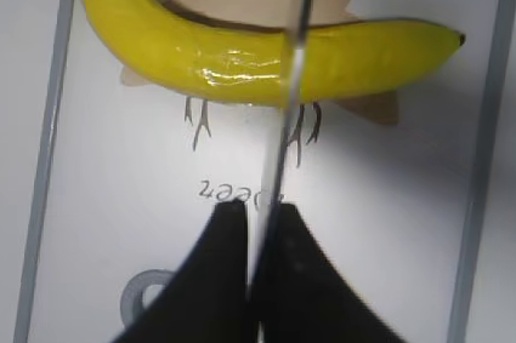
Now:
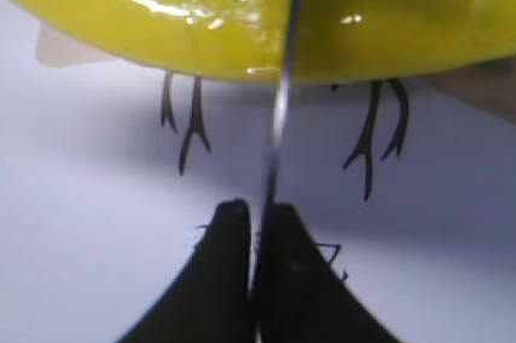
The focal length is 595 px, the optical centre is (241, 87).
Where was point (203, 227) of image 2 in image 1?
[205, 180]
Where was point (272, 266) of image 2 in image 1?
on the gripper
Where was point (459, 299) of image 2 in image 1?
[352, 229]
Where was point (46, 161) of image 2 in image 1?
[121, 139]
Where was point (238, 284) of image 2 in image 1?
on the gripper
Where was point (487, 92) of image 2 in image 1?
[364, 106]
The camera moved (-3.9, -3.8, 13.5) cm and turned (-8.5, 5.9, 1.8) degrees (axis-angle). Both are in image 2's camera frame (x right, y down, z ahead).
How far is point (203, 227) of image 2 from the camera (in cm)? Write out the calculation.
Match in image 1: (205, 180)
Lens distortion: small
Without the rotation = (205, 180) rotated by (8.5, -5.9, -1.8) degrees = (145, 94)
Shift in y = 94 - 227 = -133 px
Pixels from centre = 94 - 87 = 7 px
Depth = (focal length × move down - pixels from centre × move ahead) / shift = (595 × (-3.8) - 7 × 13.5) / (-133) = (-2261 - 94.5) / (-133) = -2355.5 / (-133) = 17.7 cm
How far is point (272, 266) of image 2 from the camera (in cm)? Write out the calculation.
Match in image 1: it moves with the camera, so can't triangulate
Depth ≈ 9.3 cm
